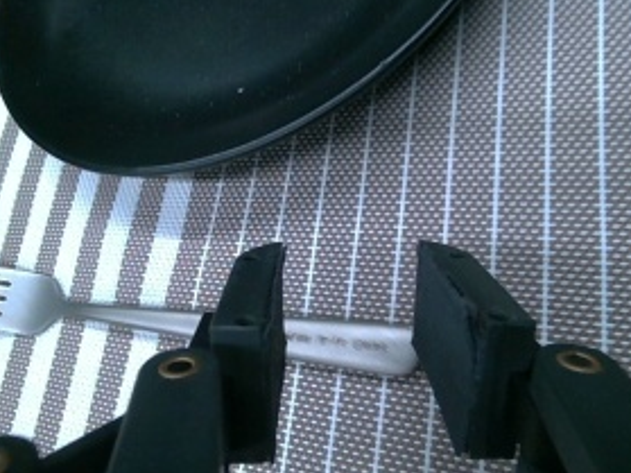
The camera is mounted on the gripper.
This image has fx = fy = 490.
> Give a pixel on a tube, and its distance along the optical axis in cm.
not in frame
